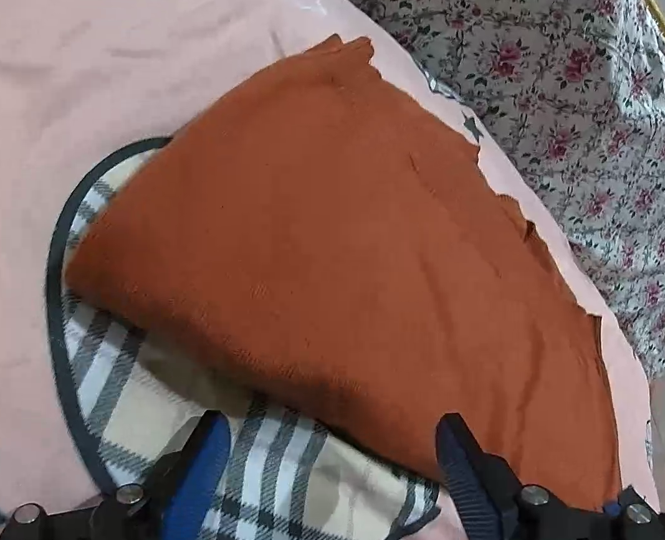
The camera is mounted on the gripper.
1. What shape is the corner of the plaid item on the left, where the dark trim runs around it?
Rounded, like a curve
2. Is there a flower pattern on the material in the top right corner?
Yes, the material in the top right corner has a flower pattern.
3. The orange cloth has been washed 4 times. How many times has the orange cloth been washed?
4 times
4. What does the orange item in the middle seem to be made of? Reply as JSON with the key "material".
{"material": "fabric"}
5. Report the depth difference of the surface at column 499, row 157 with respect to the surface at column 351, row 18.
Around 103 millimetres deeper.
